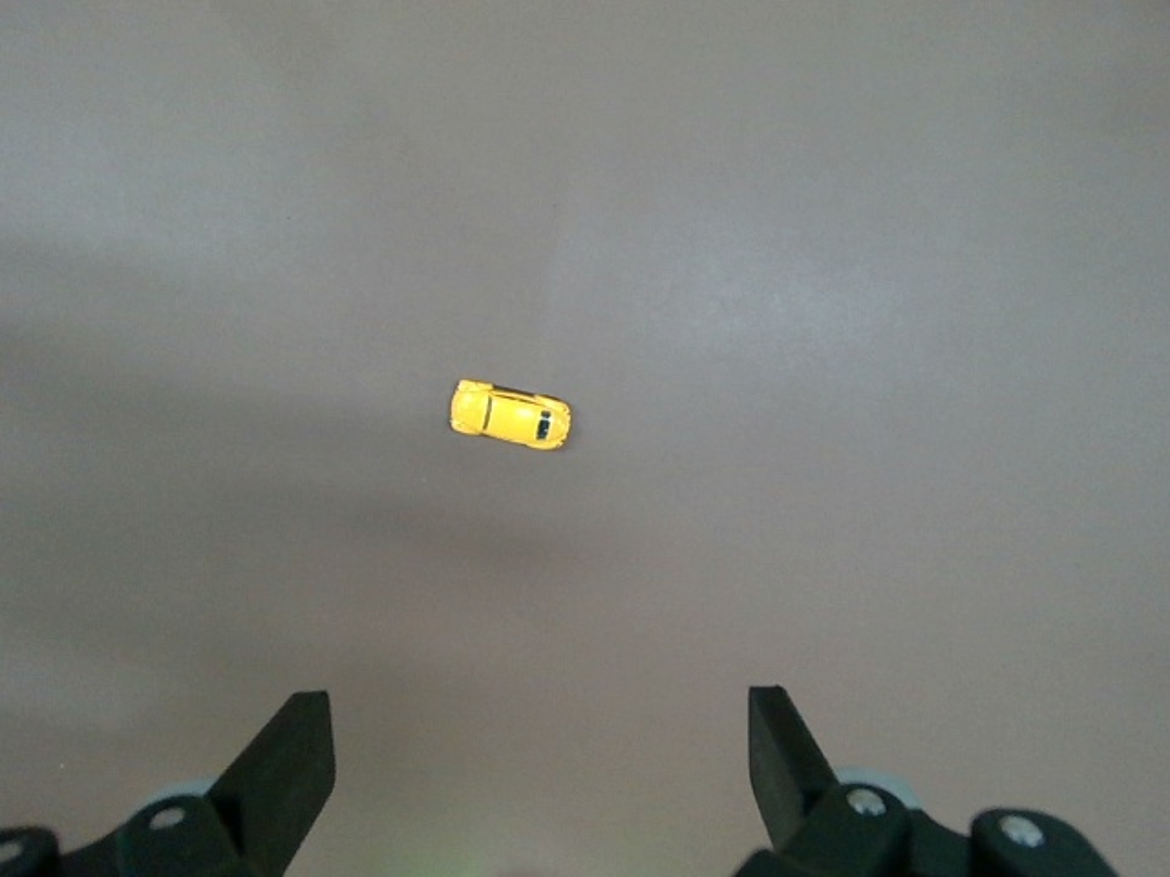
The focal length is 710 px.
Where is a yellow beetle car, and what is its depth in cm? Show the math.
Location: (485, 410)
Endpoints: (453, 403), (569, 427)
Size in pixels = √((569 − 453)² + (427 − 403)²) = 118 px
Physical size ≈ 10.2 cm
Depth = focal length × physical size ÷ size in pixels = 710 × 10.2 ÷ 118 = 61.4 cm
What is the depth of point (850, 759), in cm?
66.1
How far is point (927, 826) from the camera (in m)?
0.11
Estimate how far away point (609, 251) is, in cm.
61.7
